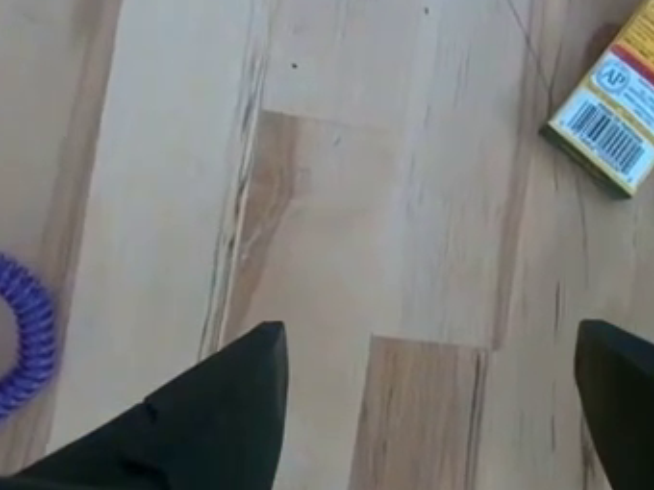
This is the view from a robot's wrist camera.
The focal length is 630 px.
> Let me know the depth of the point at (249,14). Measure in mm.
That's 190 mm.
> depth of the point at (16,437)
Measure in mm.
Maybe 183 mm.
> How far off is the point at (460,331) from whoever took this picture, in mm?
That's 197 mm.
